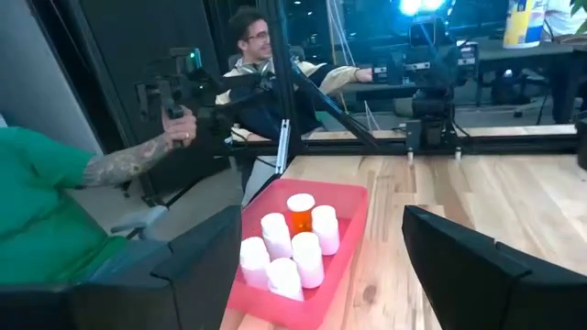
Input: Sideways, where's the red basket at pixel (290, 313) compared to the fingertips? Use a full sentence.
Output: Taken left-right from the claw, the red basket is located 1.9cm to the left.
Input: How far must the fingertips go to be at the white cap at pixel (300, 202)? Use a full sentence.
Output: From the fingertips, the distance to the white cap at pixel (300, 202) comes to 39.2cm.
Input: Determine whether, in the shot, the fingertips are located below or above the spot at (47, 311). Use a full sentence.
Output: In the shot, the fingertips are above the spot at (47, 311).
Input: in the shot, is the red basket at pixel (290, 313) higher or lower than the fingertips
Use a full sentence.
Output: In the shot, the red basket at pixel (290, 313) appears lower than the fingertips.
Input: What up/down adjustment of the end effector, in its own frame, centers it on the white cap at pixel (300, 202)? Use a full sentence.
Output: In the gripper's frame, the vertical correction needed to align with the white cap at pixel (300, 202) is 17.6cm down.
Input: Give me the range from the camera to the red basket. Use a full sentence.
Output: By my estimate, the red basket is 34.4cm from the camera.
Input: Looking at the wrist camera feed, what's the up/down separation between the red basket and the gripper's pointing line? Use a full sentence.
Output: In the wrist view, the vertical jog that puts the tool tip in line with the red basket is 22.5cm down.
